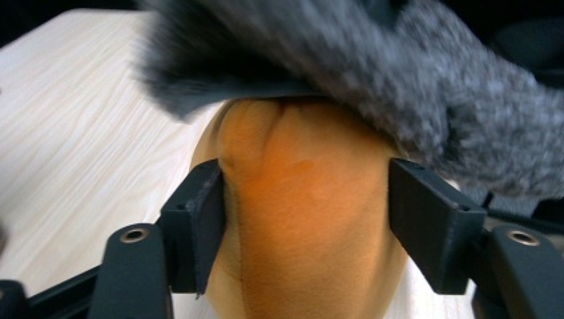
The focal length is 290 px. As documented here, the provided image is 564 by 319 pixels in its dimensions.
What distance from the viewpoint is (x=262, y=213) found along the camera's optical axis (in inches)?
3.26

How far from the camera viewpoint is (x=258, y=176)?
0.279ft

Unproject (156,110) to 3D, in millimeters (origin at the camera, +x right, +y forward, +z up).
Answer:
(-132, 302, 51)

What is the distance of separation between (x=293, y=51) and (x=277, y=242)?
54 millimetres

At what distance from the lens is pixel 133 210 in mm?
223

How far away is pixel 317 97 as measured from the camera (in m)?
0.09

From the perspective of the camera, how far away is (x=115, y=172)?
25.0 centimetres

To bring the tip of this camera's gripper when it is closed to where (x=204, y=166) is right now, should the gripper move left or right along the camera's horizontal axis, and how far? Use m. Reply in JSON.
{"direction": "left", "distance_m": 0.035}

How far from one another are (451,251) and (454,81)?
6.1cm

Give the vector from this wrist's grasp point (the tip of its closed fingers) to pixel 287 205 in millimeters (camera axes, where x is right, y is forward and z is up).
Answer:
(-8, -31, -6)

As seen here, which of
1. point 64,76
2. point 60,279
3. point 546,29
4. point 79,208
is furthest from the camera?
point 64,76

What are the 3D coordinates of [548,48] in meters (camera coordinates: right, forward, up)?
(0.238, 0.257, 0.099)

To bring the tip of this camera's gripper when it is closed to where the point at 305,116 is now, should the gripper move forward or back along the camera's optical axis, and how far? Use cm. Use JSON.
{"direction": "back", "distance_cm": 2.4}

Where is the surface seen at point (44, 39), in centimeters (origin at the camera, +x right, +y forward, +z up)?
(-36.1, 43.6, 18.4)

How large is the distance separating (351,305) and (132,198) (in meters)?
0.20

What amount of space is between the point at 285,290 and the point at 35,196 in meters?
0.26

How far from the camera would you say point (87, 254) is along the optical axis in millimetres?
202

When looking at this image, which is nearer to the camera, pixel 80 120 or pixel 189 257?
pixel 189 257

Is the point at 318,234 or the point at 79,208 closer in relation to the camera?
the point at 318,234

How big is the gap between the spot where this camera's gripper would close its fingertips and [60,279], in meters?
0.19

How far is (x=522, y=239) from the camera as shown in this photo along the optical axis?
6.5cm

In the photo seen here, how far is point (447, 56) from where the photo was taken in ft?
0.34

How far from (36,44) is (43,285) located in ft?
1.32

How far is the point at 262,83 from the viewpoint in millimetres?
81

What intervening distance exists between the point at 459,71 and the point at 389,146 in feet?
0.13

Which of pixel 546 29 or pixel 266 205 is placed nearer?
pixel 266 205

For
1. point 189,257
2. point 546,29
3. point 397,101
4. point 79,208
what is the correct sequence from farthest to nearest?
point 546,29 → point 79,208 → point 397,101 → point 189,257
